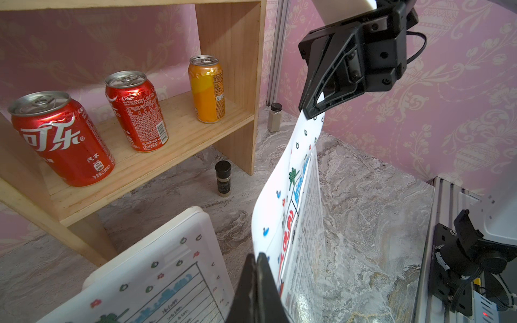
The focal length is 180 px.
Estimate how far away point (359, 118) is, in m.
0.722
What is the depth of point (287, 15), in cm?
72.5
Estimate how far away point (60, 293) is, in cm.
35.4
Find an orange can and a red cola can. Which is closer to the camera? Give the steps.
Orange can: at (205, 71), depth ≈ 32.5 cm
Red cola can: at (131, 97), depth ≈ 25.7 cm
Comparison: 25.7 < 32.5
Answer: red cola can
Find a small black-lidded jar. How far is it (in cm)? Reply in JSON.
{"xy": [223, 166], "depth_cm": 47.0}
